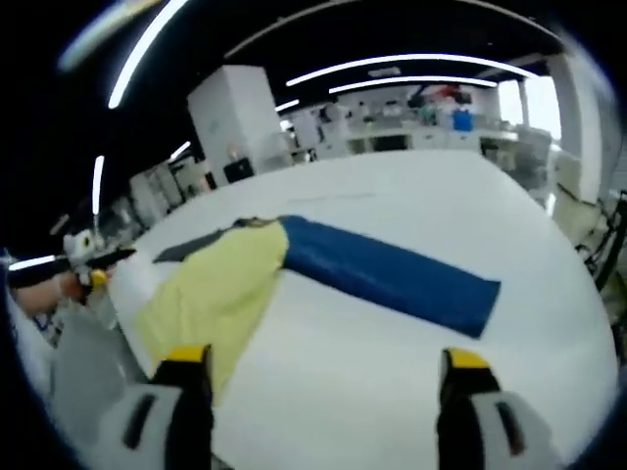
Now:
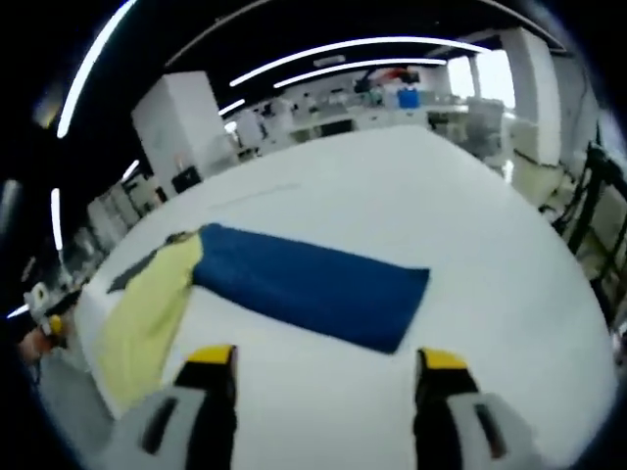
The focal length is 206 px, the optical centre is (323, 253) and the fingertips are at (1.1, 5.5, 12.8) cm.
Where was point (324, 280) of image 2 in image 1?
[422, 280]
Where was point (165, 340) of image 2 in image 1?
[250, 318]
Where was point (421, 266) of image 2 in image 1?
[494, 279]
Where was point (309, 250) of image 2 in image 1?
[404, 254]
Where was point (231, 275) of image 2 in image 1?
[331, 265]
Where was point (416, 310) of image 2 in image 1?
[490, 312]
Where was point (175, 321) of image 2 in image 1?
[263, 301]
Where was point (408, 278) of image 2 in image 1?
[483, 287]
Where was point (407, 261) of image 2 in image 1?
[482, 275]
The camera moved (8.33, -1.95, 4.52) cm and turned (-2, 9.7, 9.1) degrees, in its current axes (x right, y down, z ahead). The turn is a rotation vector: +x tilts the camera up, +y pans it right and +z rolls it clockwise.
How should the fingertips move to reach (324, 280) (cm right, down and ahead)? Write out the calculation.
In image 1: (422, 280)
Lens distortion: too large to triangulate
Depth by eye ≈ 20.6 cm
Right of the camera = (x - centre x) · depth / focal length = (324 - 323) · 20.6 / 206 = 0.1 cm
Down from the camera = (y - centre y) · depth / focal length = (280 - 253) · 20.6 / 206 = 2.7 cm
Offset = (right, down, depth) - fingertips = (0.1, 2.7, 20.6) - (1.1, 5.5, 12.8) = (-1.0, -2.8, 7.8) cm
If I closed now, would that point be between the fingertips? no
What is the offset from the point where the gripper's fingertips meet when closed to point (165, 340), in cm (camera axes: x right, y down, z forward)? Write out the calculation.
In image 1: (250, 318)
Lens distortion: too large to triangulate
Depth by eye ≈ 19.2 cm
Right of the camera ≈ -20.7 cm
Down from the camera ≈ 11.4 cm
Offset = (right, down, depth) - fingertips = (-20.7, 11.4, 19.2) - (1.1, 5.5, 12.8) = (-21.8, 5.9, 6.4) cm
If I closed now, would that point be between the fingertips? no
